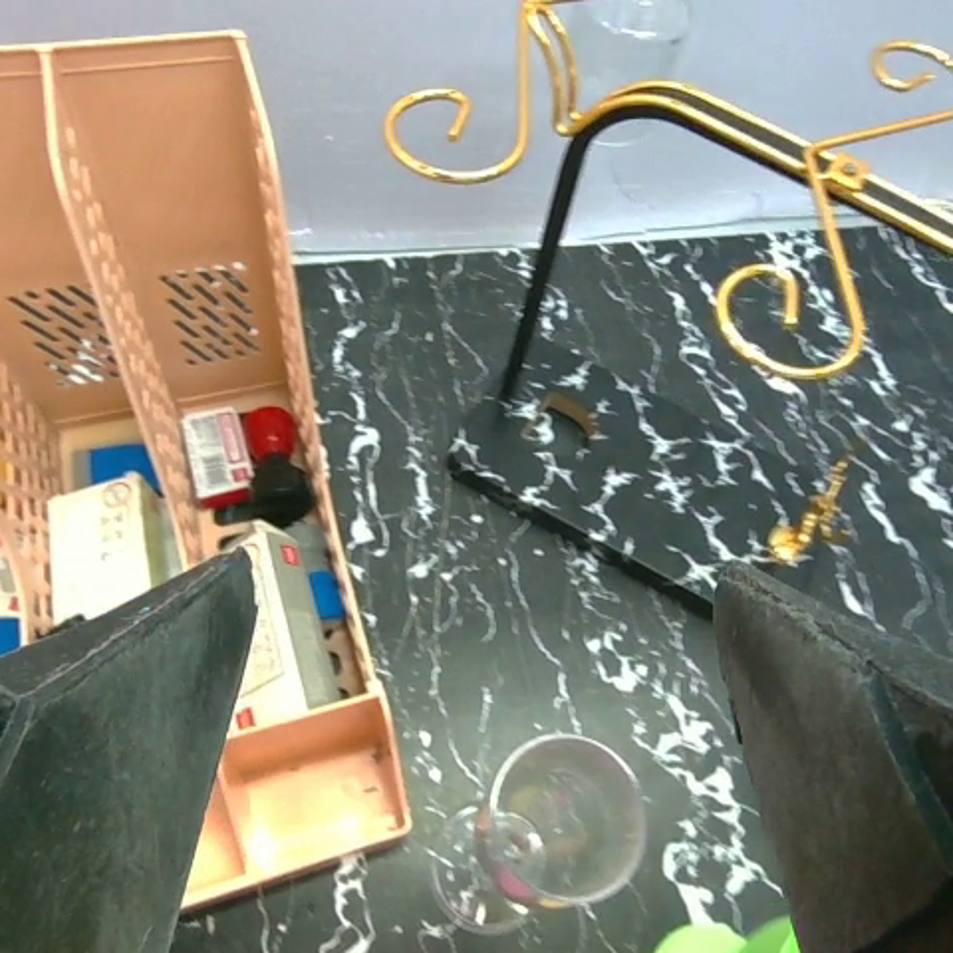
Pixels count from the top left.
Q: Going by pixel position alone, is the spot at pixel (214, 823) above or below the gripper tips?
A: Below.
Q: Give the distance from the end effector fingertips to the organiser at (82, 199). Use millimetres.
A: 278 mm.
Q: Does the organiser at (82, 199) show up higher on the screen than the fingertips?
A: Yes.
